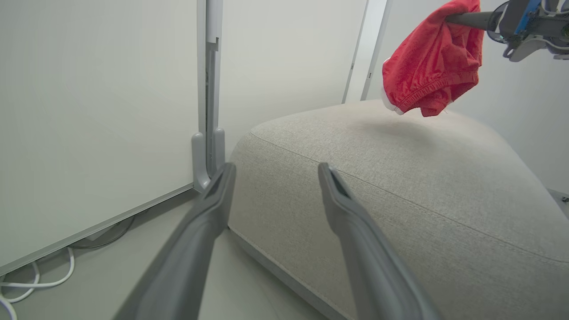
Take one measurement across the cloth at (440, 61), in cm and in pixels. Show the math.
Real size: about 13.8 cm
Edge pixels: (413, 31), (467, 90)
Size in the image = sqrt((467 - 413)^2 + (90 - 31)^2) = 80 px
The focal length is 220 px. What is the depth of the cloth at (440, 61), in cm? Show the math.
Distance = focal length * real size / size in the image = 220 * 13.8 / 80 = 38.0 cm
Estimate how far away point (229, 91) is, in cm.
67.5
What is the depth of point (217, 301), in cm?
44.5
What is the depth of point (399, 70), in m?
0.386
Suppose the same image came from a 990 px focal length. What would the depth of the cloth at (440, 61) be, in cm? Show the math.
Distance = focal length * real size / size in the image = 990 * 13.8 / 80 = 170.8 cm
